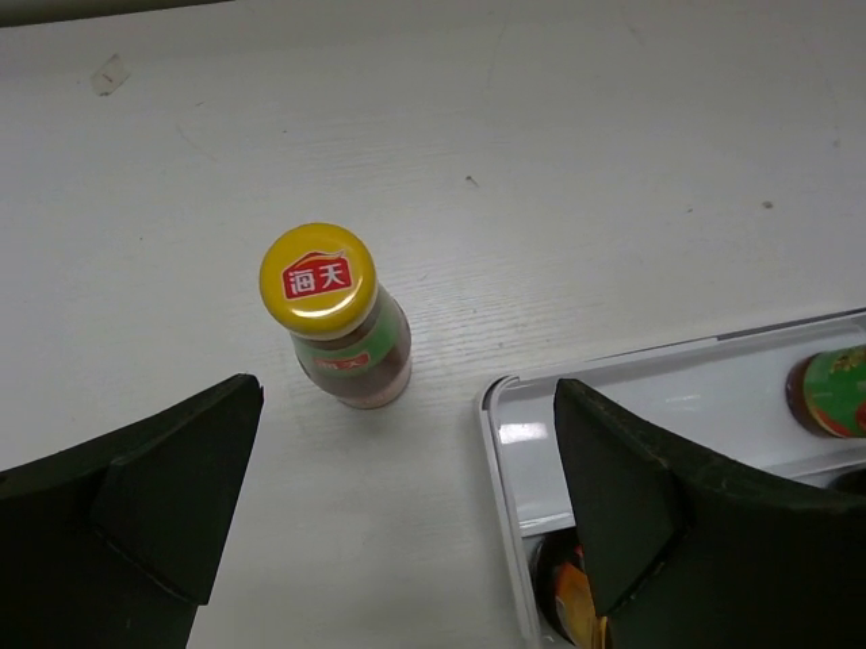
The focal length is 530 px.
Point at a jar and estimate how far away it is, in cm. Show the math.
Location: (826, 391)
Edge pixels: (826, 353), (826, 436)
Apparent size = 436 - 353 = 83 px
Physical size ~ 4.8 cm
Distance from the camera = focal length * physical size / apparent size = 530 * 4.8 / 83 = 30.7 cm
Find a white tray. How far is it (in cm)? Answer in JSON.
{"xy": [713, 391], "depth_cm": 32.8}
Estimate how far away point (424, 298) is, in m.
0.34
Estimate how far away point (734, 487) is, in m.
0.07
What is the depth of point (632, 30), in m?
0.39
